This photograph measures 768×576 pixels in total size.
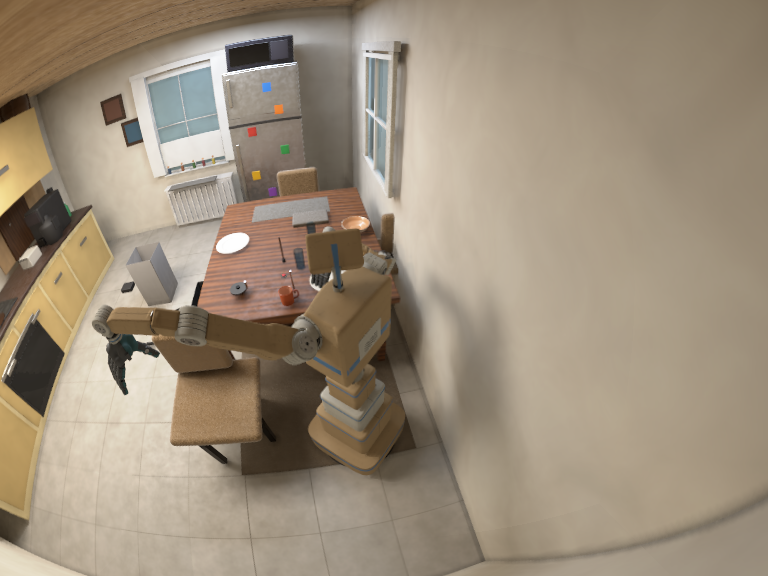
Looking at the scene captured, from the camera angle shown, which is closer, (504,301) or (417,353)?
(504,301)

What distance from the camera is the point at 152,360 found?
2335 mm

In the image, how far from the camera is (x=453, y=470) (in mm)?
1838

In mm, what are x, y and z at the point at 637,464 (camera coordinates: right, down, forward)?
(603, 420, 505)

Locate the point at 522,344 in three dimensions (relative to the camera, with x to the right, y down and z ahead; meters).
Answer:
(0.472, 0.192, 1.006)

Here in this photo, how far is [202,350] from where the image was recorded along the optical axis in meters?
1.63

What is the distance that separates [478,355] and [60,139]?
564.1 cm

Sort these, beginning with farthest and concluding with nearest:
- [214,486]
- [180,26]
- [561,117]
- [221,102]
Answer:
[221,102]
[180,26]
[214,486]
[561,117]

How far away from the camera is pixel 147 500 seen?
57.30 inches

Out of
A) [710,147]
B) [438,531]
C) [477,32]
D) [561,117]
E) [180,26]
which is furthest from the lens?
[180,26]

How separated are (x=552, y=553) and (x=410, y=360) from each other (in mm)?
1825

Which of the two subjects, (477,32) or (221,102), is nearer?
(477,32)

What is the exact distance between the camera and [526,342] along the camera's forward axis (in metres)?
0.98

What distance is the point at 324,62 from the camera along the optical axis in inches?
123.81

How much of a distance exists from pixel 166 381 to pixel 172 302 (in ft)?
3.31

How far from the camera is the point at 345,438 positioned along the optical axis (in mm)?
1698

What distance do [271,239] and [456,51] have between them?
1.89 metres

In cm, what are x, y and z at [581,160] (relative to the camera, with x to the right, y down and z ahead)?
(47.3, -30.5, 62.1)

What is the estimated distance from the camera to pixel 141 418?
6.287ft

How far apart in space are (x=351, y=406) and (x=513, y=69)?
156.7cm

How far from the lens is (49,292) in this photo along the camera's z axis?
6.627ft

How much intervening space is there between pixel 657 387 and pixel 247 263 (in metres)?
2.33

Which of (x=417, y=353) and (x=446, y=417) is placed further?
(x=417, y=353)
